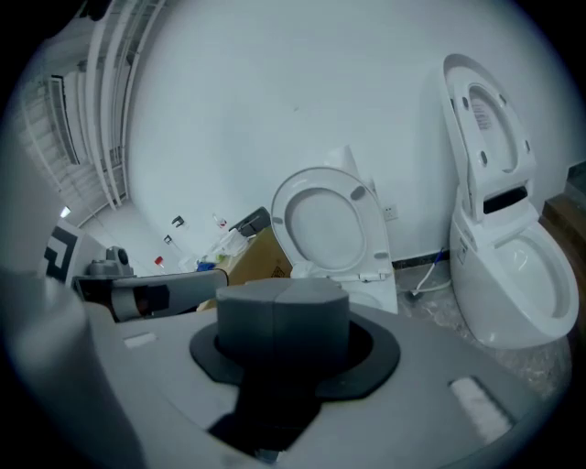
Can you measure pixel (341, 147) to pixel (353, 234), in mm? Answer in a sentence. Measured point to point, pixel (341, 147) and pixel (353, 234) are 247 mm apart.
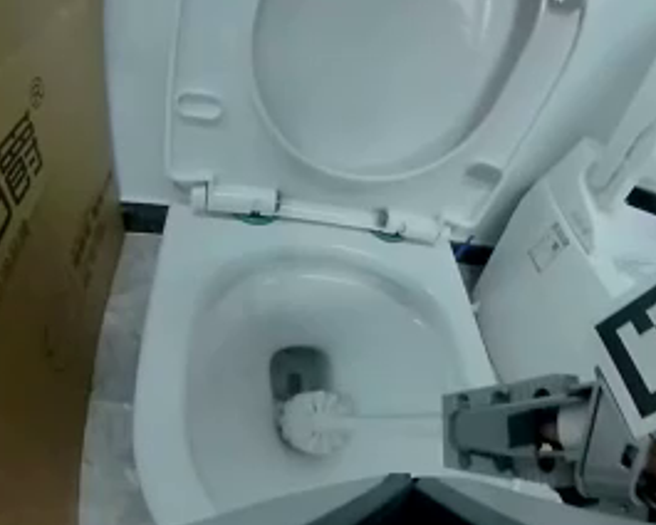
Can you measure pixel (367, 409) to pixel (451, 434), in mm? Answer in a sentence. Measured point to point, pixel (367, 409) and pixel (451, 434) are 246 mm apart.
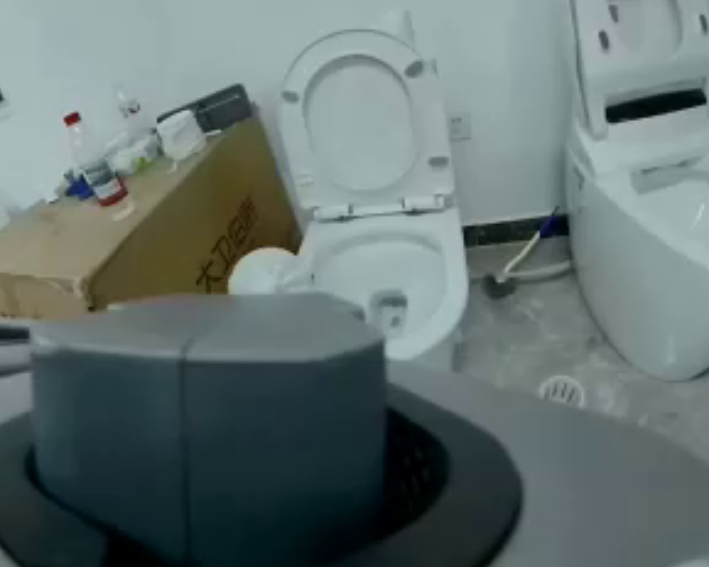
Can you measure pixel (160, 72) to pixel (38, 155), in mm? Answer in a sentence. Measured point to point, pixel (160, 72) and pixel (38, 155) are 936 mm apart.
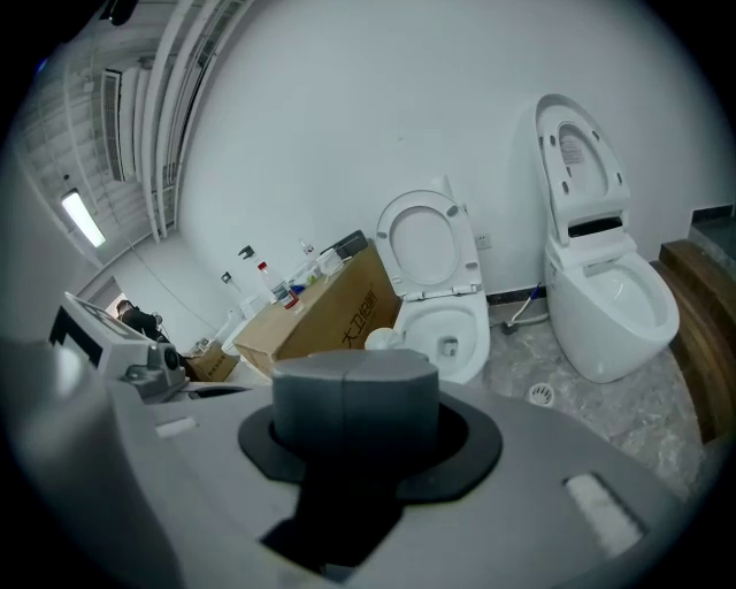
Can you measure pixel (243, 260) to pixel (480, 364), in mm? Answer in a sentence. Measured point to point, pixel (243, 260) and pixel (480, 364) are 2318 mm apart.
